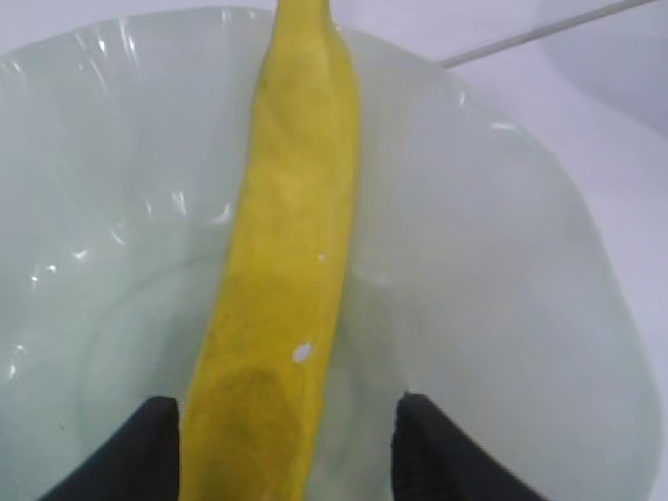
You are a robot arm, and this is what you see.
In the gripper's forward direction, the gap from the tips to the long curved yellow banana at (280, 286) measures 57 millimetres.
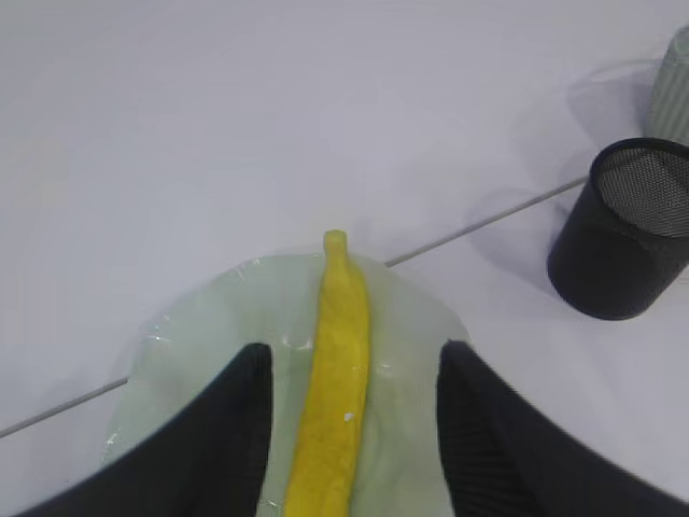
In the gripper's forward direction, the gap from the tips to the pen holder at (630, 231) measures 190 millimetres.
